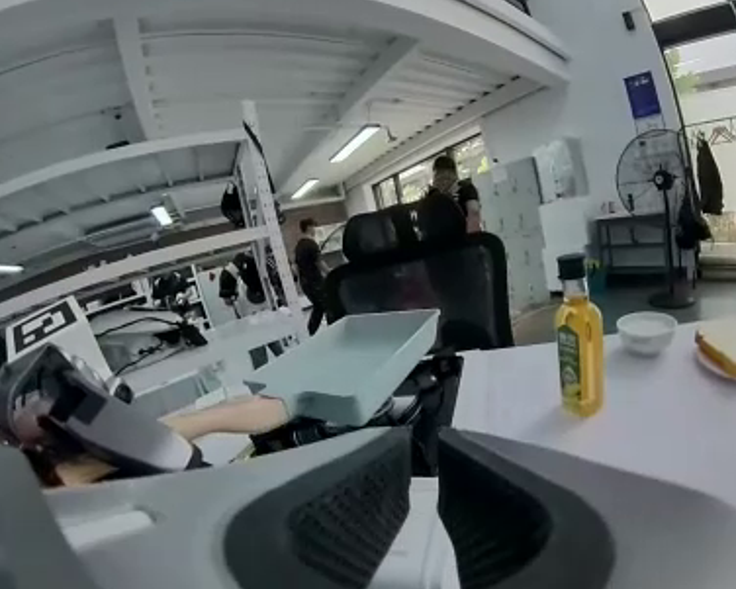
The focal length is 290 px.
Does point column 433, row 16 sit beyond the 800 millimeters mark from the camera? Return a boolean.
true
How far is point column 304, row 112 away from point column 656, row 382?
380.3 centimeters
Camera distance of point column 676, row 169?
177.3 centimeters
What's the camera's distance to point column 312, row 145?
381.4 centimeters
